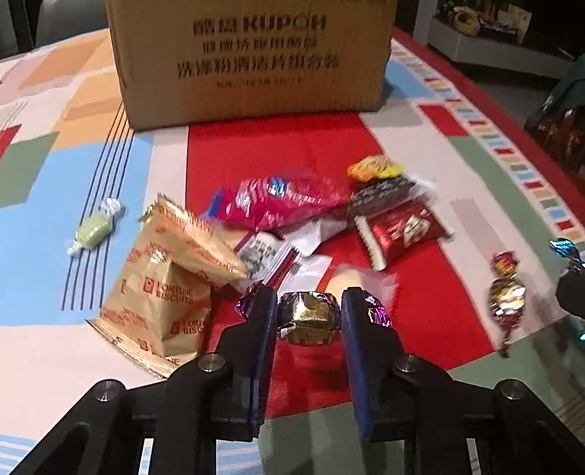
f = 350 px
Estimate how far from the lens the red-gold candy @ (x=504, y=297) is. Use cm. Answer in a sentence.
The range from the camera to the red-gold candy @ (x=504, y=297) is 17.2 cm.
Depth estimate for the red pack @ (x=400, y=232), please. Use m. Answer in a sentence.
The distance between the lens and the red pack @ (x=400, y=232) is 0.195 m.
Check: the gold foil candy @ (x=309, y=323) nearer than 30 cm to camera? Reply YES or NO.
YES.
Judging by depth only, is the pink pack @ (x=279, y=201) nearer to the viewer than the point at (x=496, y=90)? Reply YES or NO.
YES.
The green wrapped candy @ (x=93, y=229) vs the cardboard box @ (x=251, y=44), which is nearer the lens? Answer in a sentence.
The nearer to the camera, of the green wrapped candy @ (x=93, y=229) and the cardboard box @ (x=251, y=44), is the green wrapped candy.
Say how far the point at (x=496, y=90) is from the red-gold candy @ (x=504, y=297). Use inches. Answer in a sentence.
The straight-line distance between the point at (x=496, y=90) and the red-gold candy @ (x=504, y=297) is 101.3 in.
